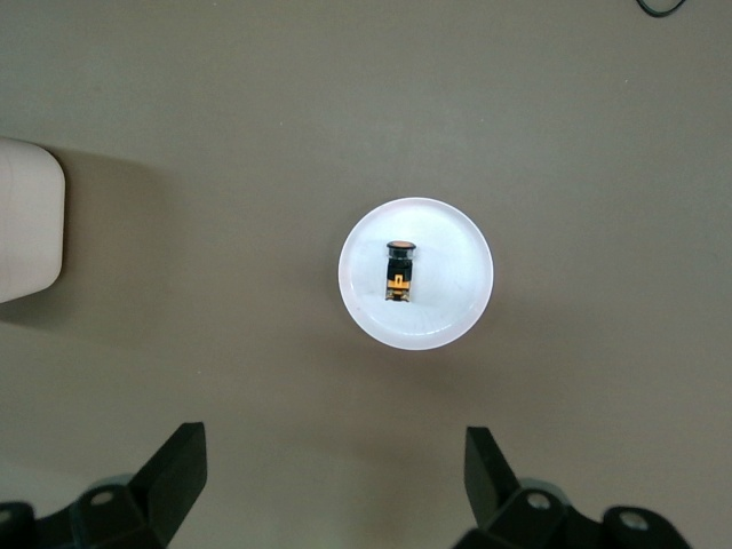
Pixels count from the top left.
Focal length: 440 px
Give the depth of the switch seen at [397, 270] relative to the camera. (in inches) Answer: 20.2 inches
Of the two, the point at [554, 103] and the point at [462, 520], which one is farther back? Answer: The point at [462, 520]
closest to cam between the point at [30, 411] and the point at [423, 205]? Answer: The point at [423, 205]
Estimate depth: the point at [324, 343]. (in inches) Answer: 22.7 inches
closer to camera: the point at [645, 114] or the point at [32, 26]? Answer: The point at [645, 114]
